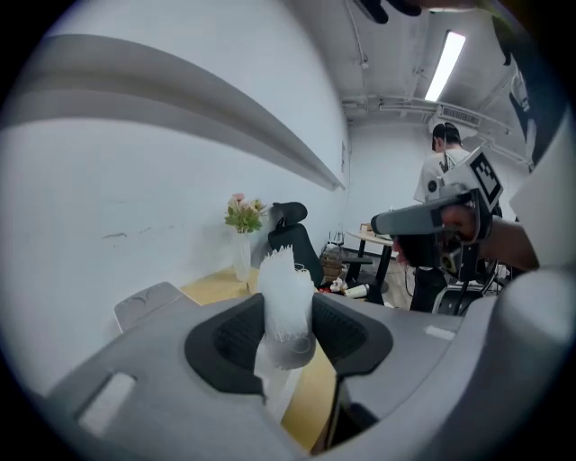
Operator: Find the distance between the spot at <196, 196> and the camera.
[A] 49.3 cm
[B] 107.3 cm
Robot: [A] 49.3 cm
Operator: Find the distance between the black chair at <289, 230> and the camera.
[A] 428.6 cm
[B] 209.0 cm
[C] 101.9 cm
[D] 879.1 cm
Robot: [C] 101.9 cm
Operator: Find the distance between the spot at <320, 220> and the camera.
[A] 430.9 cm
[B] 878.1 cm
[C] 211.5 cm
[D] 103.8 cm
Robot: [C] 211.5 cm
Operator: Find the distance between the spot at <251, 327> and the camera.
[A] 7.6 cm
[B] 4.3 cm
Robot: [A] 7.6 cm
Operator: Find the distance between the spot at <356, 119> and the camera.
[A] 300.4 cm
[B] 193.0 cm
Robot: [A] 300.4 cm
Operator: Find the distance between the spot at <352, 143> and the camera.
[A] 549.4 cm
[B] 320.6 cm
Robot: [B] 320.6 cm
